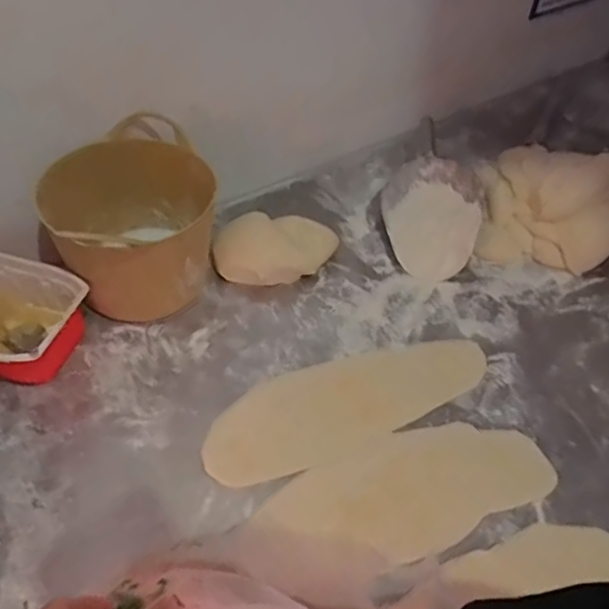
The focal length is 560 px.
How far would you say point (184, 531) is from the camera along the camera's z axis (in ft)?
1.823

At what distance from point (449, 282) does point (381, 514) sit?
35.8 centimetres

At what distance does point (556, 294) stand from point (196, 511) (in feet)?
1.876

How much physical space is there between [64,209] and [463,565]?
25.91 inches

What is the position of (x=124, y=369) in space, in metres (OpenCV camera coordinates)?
(-0.219, 0.080, 0.679)

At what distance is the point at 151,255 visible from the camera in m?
0.618

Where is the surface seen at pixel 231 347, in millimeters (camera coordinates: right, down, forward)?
(-94, 55, 711)

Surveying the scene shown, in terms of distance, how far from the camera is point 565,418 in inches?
26.49

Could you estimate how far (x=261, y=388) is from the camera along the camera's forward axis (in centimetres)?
65.3

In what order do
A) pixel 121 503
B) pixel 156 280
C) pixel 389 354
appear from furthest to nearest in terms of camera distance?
pixel 389 354, pixel 156 280, pixel 121 503

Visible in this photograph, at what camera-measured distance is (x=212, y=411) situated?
0.652m

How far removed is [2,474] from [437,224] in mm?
641

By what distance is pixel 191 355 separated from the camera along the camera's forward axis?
2.301 ft

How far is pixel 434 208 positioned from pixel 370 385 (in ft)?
1.054

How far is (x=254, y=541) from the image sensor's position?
56.4 cm

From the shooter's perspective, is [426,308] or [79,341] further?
[426,308]

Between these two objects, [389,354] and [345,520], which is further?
[389,354]

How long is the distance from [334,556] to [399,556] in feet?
0.213

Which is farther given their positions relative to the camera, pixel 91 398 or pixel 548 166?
pixel 548 166

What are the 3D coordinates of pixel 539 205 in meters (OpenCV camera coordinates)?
(0.350, -0.148, 0.834)

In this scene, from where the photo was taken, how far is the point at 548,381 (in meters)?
0.711

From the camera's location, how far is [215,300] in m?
0.757

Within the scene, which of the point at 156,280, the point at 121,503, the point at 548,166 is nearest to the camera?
the point at 121,503
